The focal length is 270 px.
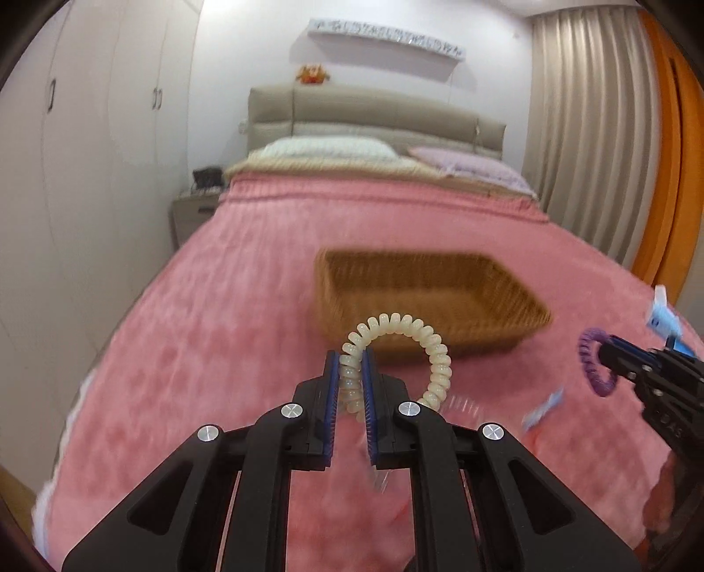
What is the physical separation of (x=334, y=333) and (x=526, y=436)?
0.722 feet

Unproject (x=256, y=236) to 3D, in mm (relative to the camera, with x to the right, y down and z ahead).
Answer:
(-218, -124, 579)

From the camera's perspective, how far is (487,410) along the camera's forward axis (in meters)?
0.23

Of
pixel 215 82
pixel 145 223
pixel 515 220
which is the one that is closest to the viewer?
pixel 515 220

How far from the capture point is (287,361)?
276 millimetres

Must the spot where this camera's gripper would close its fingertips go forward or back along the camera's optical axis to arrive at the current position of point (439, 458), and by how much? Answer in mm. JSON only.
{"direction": "back", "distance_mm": 75}

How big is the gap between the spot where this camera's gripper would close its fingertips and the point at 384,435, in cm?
6.2

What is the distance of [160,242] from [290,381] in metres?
1.60

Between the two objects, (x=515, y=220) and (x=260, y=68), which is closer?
(x=515, y=220)

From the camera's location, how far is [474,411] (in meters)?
0.23

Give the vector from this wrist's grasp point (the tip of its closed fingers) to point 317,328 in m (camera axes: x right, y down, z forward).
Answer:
(-0.042, 0.010, 0.197)

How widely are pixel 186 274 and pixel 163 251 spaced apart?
133.4cm

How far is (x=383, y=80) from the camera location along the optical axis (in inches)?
59.85

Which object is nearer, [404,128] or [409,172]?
[409,172]

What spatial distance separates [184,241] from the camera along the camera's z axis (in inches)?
60.47

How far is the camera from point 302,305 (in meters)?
0.36

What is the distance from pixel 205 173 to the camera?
159.6cm

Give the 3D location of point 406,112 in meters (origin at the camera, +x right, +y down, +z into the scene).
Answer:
(0.362, -1.198, 1.512)

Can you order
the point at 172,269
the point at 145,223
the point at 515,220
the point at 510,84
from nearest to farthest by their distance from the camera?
1. the point at 172,269
2. the point at 515,220
3. the point at 145,223
4. the point at 510,84

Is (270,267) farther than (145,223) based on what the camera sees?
No

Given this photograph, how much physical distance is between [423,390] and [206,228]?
2.096ft

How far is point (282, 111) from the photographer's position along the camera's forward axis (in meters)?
1.40

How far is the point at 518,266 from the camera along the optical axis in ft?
1.85

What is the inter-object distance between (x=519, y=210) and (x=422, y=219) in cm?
83.5

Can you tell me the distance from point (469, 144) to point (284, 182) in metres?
1.47

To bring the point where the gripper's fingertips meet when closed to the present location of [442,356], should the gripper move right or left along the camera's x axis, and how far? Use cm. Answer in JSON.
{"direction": "right", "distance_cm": 4.5}

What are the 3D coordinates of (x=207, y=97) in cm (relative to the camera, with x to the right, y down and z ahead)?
(-103.8, -138.8, 136.8)
